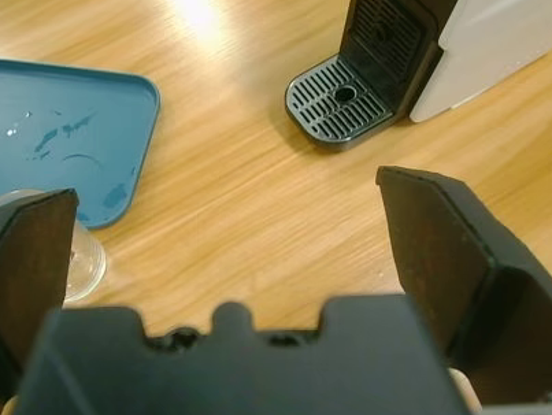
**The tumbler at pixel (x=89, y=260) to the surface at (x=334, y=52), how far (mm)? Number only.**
320

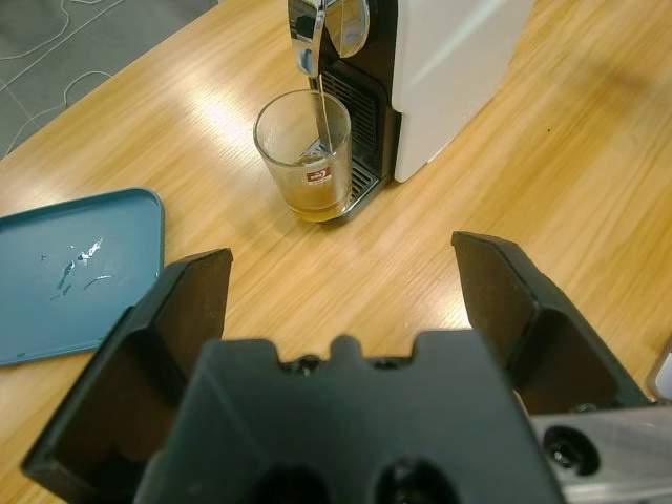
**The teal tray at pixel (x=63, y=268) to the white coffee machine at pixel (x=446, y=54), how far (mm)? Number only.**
407

